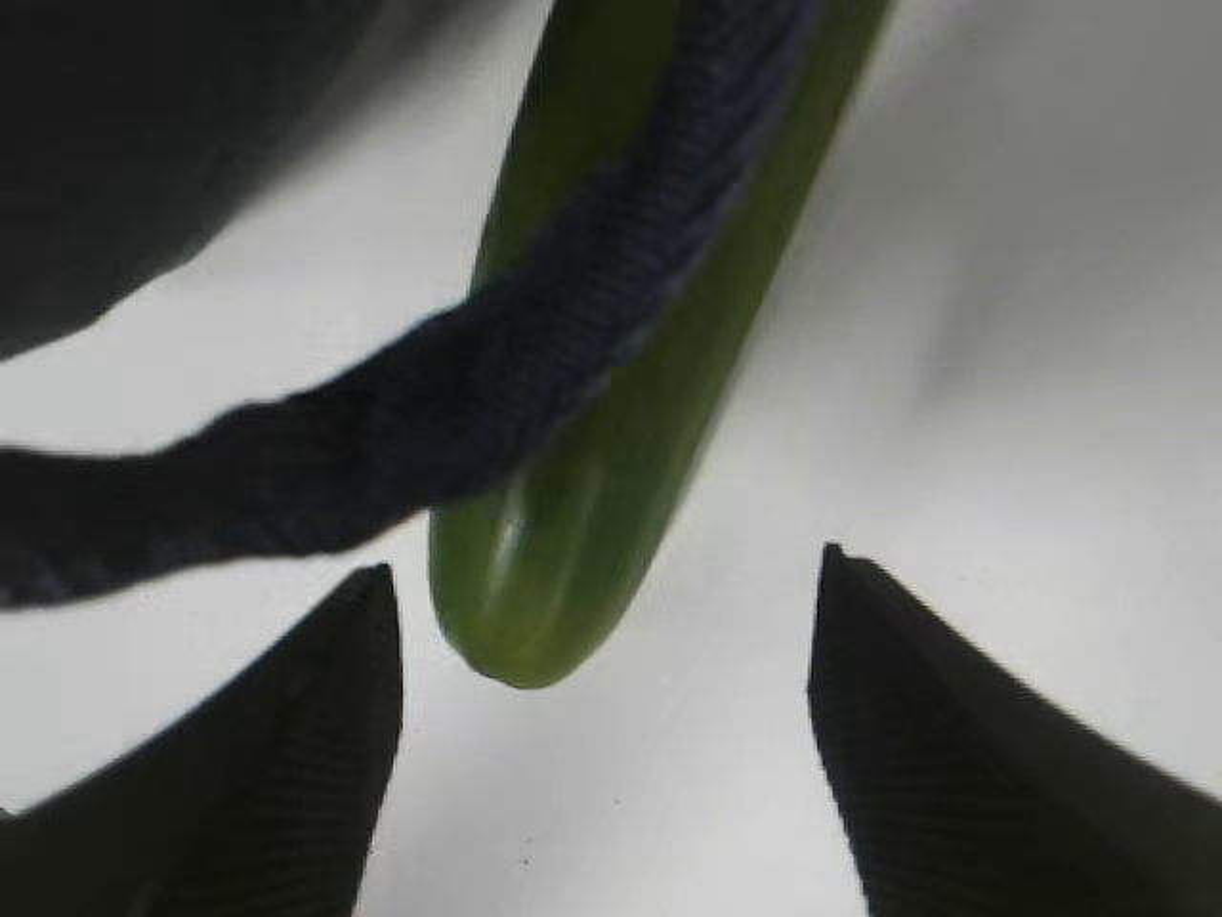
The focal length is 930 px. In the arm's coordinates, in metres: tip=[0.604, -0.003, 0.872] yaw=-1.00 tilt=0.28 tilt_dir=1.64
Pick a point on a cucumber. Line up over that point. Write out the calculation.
Cucumber: pixel (541, 562)
Where the gripper would land: (664, 499)
Offset right in the picture ≈ -0.020 m
Offset up in the picture ≈ -0.010 m
Picture right, in the arm's axes = (cos(yaw), sin(yaw)) = (cos(-1.00), sin(-1.00)) = (0.540, -0.841)
Picture up, in the arm's axes = (-sin(yaw), cos(yaw)) = (0.841, 0.540)
Move = offset right × picture right + offset up × picture up = -0.020 × (0.540, -0.841) + (-0.010) × (0.841, 0.540) = (-0.019, 0.011) m
New position = tip + move = (0.604, -0.003) + (-0.019, 0.011) = (0.585, 0.008) m
Distance to move = √((-0.019)² + 0.011²) = 0.022 m
Lined up already (within 0.02 m)? 0.022 ≥ 0.02, so no
